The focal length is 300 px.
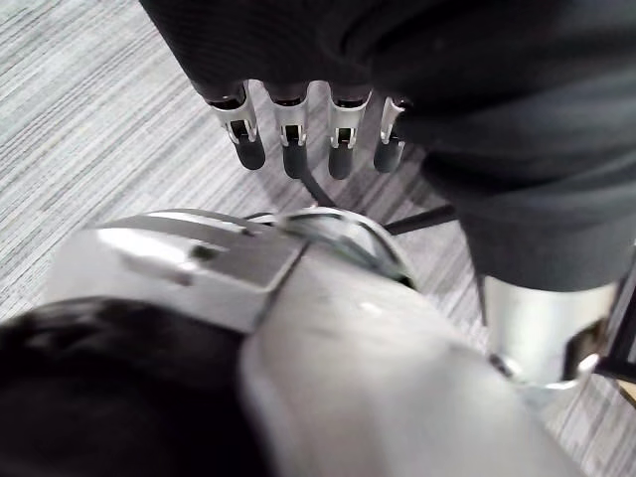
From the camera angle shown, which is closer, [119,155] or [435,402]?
[435,402]

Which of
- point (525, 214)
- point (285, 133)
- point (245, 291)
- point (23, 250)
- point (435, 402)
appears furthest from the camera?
point (23, 250)

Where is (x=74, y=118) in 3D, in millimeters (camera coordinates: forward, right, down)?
(502, -422, -216)

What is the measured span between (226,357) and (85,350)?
0.04 meters

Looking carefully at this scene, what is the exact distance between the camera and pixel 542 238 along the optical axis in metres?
0.07

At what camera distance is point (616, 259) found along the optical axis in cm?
7.4

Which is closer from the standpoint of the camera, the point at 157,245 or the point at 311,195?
the point at 157,245

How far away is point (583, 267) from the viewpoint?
0.248ft

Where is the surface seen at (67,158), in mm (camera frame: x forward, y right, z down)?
(496, -427, -147)

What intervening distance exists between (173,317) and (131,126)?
55.5 centimetres

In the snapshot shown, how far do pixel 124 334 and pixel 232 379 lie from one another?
39 mm

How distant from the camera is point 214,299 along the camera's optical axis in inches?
4.62

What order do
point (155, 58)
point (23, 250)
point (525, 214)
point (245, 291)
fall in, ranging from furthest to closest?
point (155, 58) > point (23, 250) > point (245, 291) > point (525, 214)

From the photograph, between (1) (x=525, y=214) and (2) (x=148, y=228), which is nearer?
(1) (x=525, y=214)

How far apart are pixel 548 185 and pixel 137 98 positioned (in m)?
0.65

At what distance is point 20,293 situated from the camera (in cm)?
46.8

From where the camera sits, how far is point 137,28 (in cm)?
54.0

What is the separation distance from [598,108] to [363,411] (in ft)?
0.28

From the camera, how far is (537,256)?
0.254 ft

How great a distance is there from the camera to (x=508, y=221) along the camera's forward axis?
0.07m

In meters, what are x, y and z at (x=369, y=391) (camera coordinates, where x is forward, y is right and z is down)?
(0.091, 0.013, 0.043)

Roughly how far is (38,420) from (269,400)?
0.180 feet

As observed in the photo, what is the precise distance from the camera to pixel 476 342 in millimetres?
672
